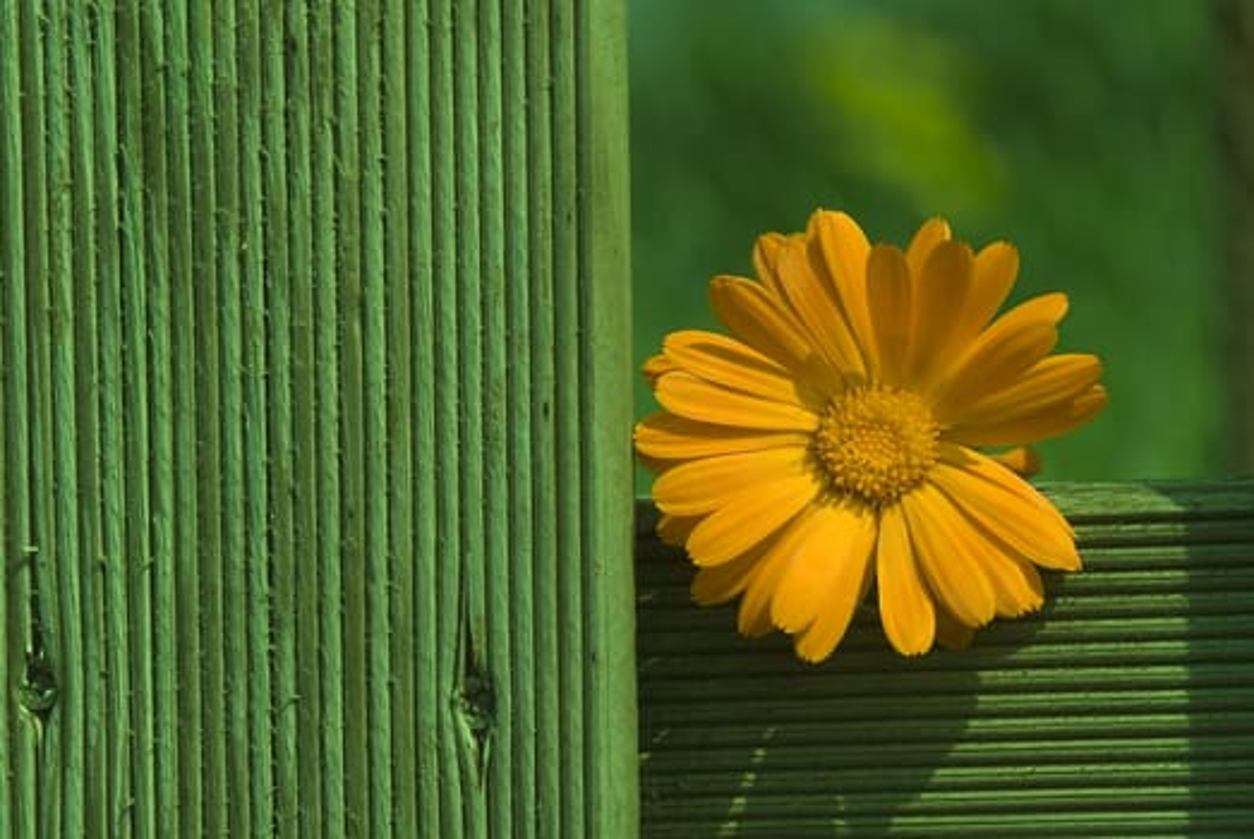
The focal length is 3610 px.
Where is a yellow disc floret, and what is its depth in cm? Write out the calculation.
Location: (876, 444)
Opposite edges: (821, 463), (933, 420)
Apparent size = sqrt((933 - 821)**2 + (463 - 420)**2) = 120 px
Actual size ~ 1.5 cm
Distance = focal length * actual size / apparent size = 3610 * 1.5 / 120 = 45.1 cm
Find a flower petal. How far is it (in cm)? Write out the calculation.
Location: (703, 437)
Opposite edges: (636, 437), (809, 439)
Apparent size = sqrt((809 - 636)**2 + (439 - 437)**2) = 173 px
Actual size ~ 2.1 cm
Distance = focal length * actual size / apparent size = 3610 * 2.1 / 173 = 43.8 cm
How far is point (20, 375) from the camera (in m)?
0.410
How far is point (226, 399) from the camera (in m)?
0.410
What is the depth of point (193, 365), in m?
0.410
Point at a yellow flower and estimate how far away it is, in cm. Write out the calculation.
Location: (866, 437)
Opposite edges: (665, 538), (1092, 355)
Apparent size = sqrt((1092 - 665)**2 + (538 - 355)**2) = 465 px
Actual size ~ 5.6 cm
Distance = focal length * actual size / apparent size = 3610 * 5.6 / 465 = 43.5 cm
